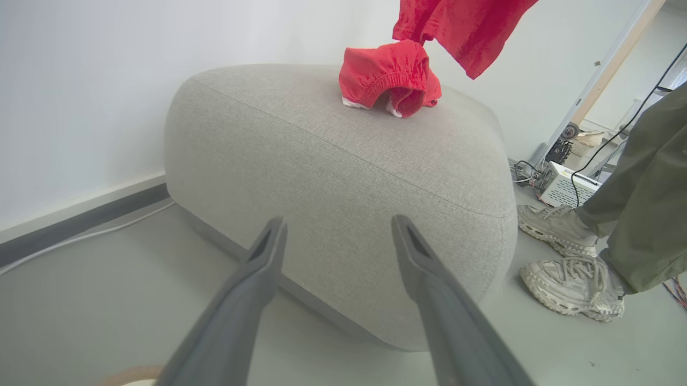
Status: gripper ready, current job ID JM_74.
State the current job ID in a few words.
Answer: Job ID JM_74
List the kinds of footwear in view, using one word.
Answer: Sneakers
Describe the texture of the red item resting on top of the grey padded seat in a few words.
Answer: Wrinkled, with a gathered edge
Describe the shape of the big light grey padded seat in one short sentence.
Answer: It is a wide, chunky block with rounded corners and edges.
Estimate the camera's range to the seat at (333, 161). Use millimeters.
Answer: 319
